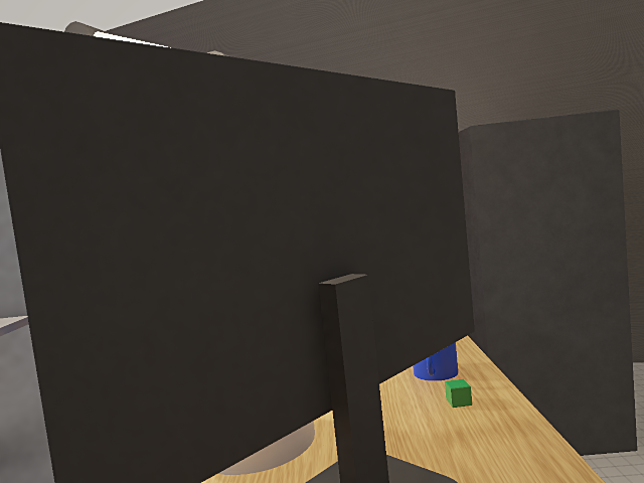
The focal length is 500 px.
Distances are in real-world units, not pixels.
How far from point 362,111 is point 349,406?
0.340 metres

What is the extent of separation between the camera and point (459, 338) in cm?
74.9

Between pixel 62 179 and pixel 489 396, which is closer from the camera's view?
pixel 62 179

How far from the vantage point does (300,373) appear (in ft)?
1.700

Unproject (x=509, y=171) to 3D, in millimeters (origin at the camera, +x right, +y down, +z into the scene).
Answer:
(669, -249, 1769)

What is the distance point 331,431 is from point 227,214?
480mm

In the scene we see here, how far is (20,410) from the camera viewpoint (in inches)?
15.98

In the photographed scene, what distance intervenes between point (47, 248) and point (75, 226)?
24 mm

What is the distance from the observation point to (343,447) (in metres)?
0.545

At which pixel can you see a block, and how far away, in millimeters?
[458, 392], 825 millimeters

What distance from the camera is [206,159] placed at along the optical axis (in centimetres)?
44.2

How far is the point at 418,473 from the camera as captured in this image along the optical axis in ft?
2.074

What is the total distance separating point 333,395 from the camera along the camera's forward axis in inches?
21.44

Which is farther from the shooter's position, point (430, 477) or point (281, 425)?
point (430, 477)

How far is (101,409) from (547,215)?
67.91 inches

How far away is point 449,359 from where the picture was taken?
3.116ft

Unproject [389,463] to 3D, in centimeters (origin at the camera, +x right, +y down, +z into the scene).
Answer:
(9.1, 29.6, 66.3)

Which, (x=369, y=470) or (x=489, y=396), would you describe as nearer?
(x=369, y=470)
